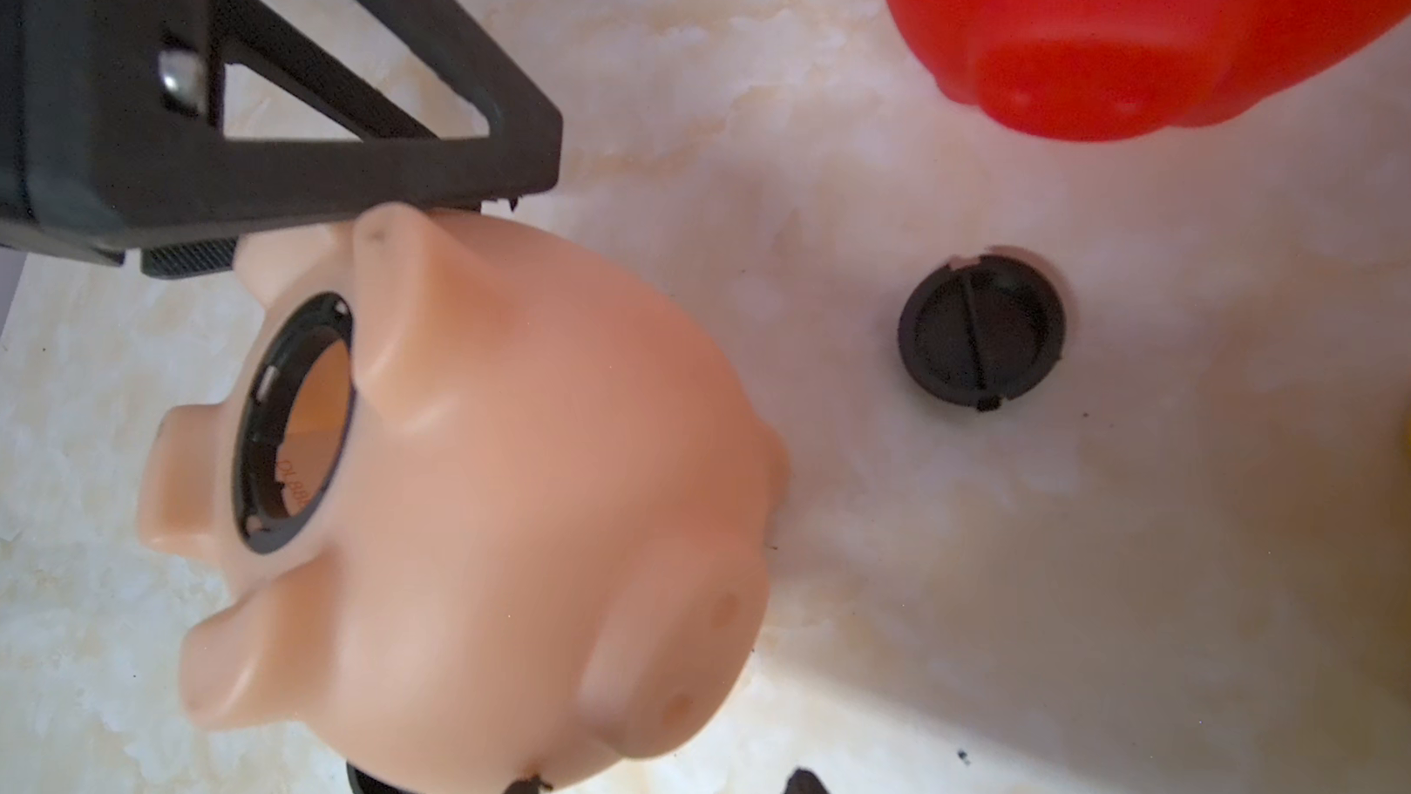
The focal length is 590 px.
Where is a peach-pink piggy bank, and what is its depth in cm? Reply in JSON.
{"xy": [525, 517], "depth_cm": 8.2}
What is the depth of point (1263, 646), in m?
0.120
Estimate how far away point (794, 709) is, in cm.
15.3
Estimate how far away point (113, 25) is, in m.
0.075
